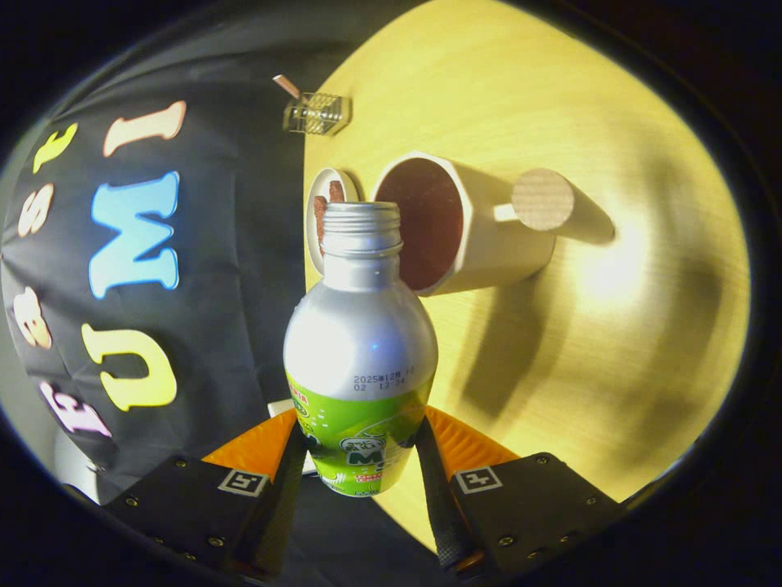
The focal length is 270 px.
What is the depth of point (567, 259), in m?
0.162
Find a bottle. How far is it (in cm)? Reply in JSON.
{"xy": [359, 351], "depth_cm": 8.3}
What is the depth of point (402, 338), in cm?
8.7
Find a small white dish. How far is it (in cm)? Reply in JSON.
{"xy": [323, 176], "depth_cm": 44.5}
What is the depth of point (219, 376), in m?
0.659
